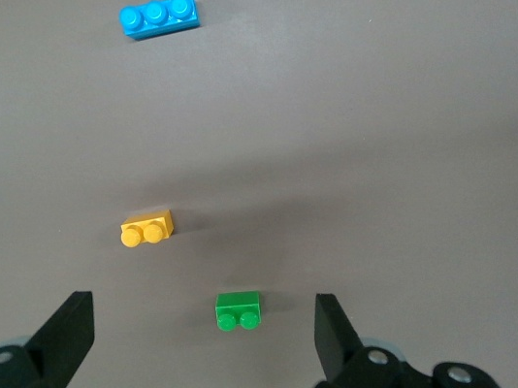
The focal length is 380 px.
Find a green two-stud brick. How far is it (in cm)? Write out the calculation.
Pixel: (239, 311)
Edges: (215, 312), (260, 310)
Apparent span = √((260 − 215)² + (312 − 310)²) = 45 px
Physical span ≈ 6.3 cm
Depth = focal length × physical span ÷ apparent span = 380 × 6.3 ÷ 45 = 53.2 cm
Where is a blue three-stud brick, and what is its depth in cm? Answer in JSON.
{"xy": [159, 16], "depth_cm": 45.9}
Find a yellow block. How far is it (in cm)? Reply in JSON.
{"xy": [147, 230], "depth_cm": 49.9}
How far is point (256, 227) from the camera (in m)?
0.55
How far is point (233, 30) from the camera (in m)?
0.51
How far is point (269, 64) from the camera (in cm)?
51.4
